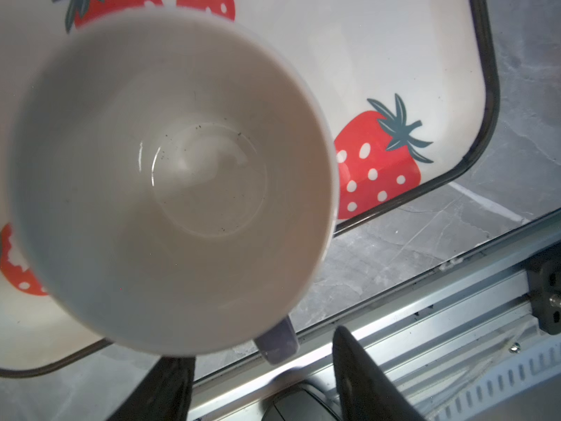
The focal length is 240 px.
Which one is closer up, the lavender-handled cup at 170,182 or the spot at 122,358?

The lavender-handled cup at 170,182, by the look of it.

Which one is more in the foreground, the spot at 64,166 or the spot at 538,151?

The spot at 64,166.

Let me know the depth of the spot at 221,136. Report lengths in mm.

About 127 mm from the camera.

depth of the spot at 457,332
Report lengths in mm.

I'd say 212 mm.

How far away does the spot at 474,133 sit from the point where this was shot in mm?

About 162 mm.

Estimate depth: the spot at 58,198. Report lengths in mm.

Depth: 64 mm.

